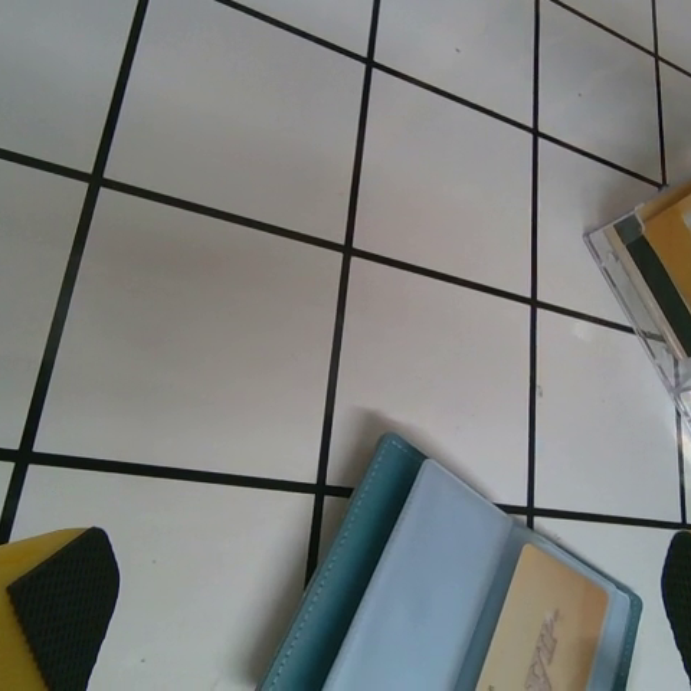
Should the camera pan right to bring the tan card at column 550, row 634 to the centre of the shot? Yes
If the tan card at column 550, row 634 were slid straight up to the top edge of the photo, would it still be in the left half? No
